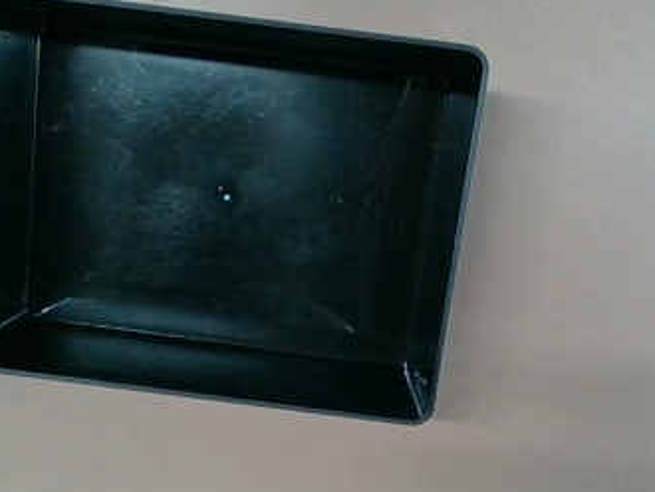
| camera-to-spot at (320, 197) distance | 23.0 inches |
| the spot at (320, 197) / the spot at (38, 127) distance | 8.6 inches |
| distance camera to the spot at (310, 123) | 22.7 inches |
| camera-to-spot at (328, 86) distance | 22.5 inches |
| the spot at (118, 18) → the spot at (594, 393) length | 17.5 inches |
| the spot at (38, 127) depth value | 23.0 inches |
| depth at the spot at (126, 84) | 22.7 inches |
